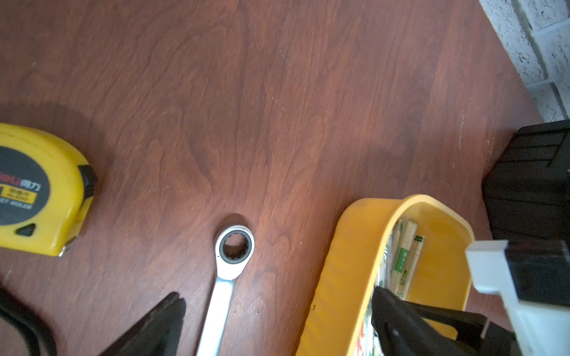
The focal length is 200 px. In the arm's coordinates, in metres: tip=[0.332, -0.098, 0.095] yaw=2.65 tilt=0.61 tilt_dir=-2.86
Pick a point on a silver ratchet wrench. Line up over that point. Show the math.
Silver ratchet wrench: pixel (230, 263)
Going straight down, the gripper lands at: (239, 239)
Gap right in the picture ≈ -0.009 m
Gap up in the picture ≈ -0.014 m
Picture right, in the arm's axes = (cos(yaw), sin(yaw)) = (cos(2.65), sin(2.65)) = (-0.882, 0.472)
Picture up, in the arm's axes = (-sin(yaw), cos(yaw)) = (-0.472, -0.882)
Move = gap right × picture right + gap up × picture up = -0.009 × (-0.882, 0.472) + (-0.014) × (-0.472, -0.882) = (0.015, 0.008) m
Target = tip + move = (0.332, -0.098) + (0.015, 0.008) = (0.347, -0.090) m
Distance to move = √(0.015² + 0.008²) = 0.017 m
Lined up to begin with (within 0.02 m)? 0.017 < 0.02, so yes
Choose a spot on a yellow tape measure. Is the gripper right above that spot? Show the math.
Yellow tape measure: pixel (48, 179)
Going straight down, the gripper lands at: (239, 239)
Gap right in the picture ≈ -0.099 m
Gap up in the picture ≈ 0.050 m
Picture right, in the arm's axes = (cos(yaw), sin(yaw)) = (cos(2.65), sin(2.65)) = (-0.882, 0.472)
Picture up, in the arm's axes = (-sin(yaw), cos(yaw)) = (-0.472, -0.882)
Move = gap right × picture right + gap up × picture up = -0.099 × (-0.882, 0.472) + 0.050 × (-0.472, -0.882) = (0.064, -0.091) m
Target = tip + move = (0.332, -0.098) + (0.064, -0.091) = (0.396, -0.189) m
Distance to move = √(0.064² + (-0.091)²) = 0.111 m
Lined up (within 0.02 m)? 0.111 ≥ 0.02, so no
